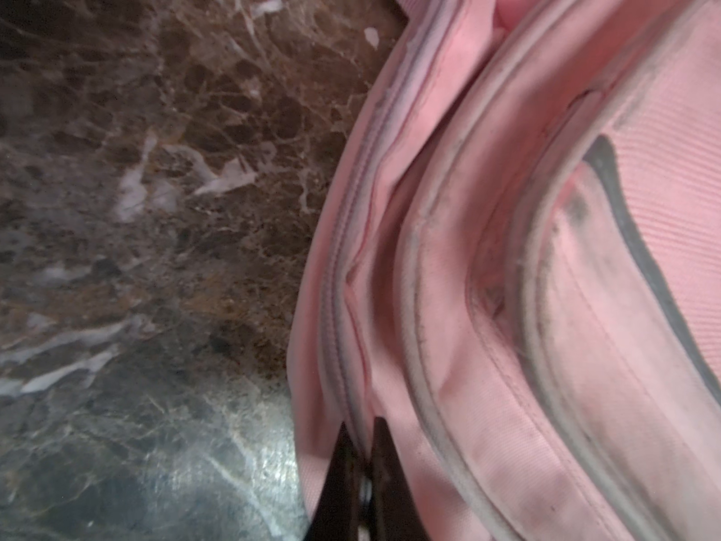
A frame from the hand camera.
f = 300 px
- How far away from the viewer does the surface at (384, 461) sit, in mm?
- 75mm.
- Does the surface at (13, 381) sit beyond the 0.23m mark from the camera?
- No.
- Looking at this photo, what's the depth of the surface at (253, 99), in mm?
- 104mm.
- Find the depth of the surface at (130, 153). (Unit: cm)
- 9.6cm.
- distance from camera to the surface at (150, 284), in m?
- 0.102m.
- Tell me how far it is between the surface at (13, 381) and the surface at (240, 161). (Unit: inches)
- 3.7in.
